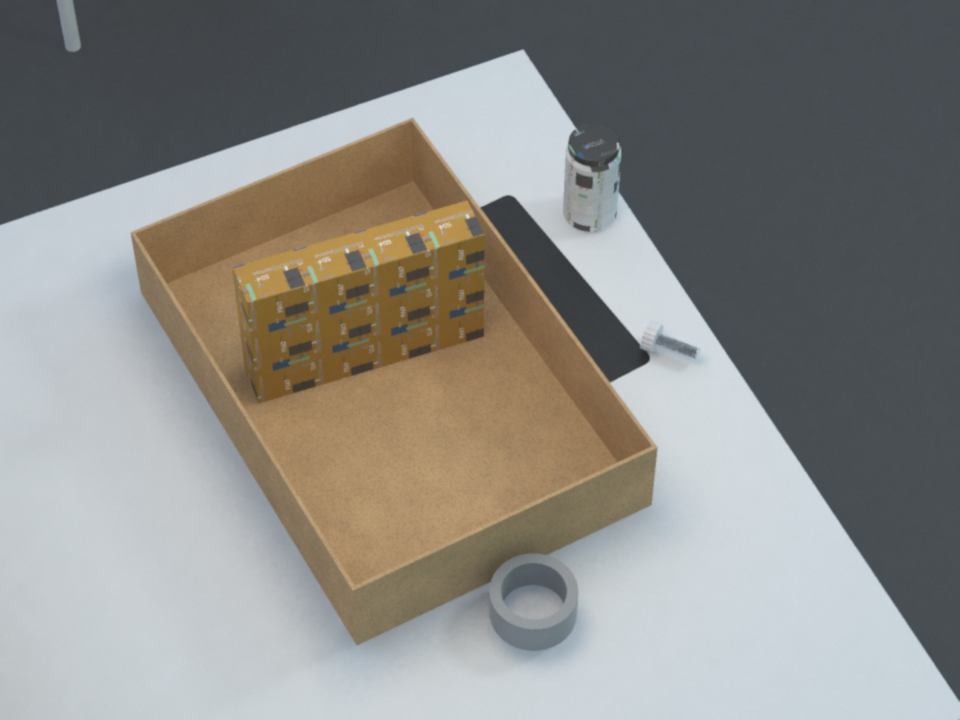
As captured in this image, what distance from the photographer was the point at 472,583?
2.820 m

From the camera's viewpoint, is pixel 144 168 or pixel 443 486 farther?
pixel 144 168

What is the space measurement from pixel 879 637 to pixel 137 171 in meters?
1.947

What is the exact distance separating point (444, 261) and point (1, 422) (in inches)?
23.04

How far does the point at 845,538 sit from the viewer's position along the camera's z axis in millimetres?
2878

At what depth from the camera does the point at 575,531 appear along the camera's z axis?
2857 mm

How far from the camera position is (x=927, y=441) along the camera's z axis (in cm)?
393.1

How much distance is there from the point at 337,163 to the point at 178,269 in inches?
9.67

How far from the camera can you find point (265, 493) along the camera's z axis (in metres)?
2.906

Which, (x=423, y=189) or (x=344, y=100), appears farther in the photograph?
(x=344, y=100)

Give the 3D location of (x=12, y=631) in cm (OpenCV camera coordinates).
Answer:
(-54.1, 31.4, 279.7)

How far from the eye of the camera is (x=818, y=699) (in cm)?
274.5

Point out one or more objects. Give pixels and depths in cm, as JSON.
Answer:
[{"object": "jar", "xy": [591, 177], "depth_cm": 307.6}]

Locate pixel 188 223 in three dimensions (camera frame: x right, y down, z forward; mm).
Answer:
(-368, -172, 3046)

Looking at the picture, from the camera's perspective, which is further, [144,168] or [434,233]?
[144,168]

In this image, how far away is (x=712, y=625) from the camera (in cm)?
280.4

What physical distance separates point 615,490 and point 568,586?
133 mm

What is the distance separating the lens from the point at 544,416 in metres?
2.982
